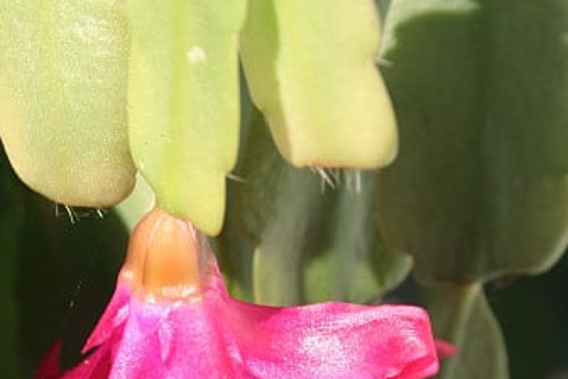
Identify the one closer to the camera: the flat green stem segment at pixel (186, 17) or the dark green leaf at pixel (484, 97).
A: the flat green stem segment B: the dark green leaf
Answer:
A: the flat green stem segment
Work out how far the curled petal at pixel (333, 346) is from the camera's viewpoint.
A: 13.2 centimeters B: 23.0 centimeters
Answer:
B: 23.0 centimeters
how far the dark green leaf at pixel (484, 97) from the flat green stem segment at pixel (186, 17)
A: 1.6 centimeters B: 5.8 centimeters C: 3.1 centimeters D: 10.9 centimeters
Answer:
B: 5.8 centimeters
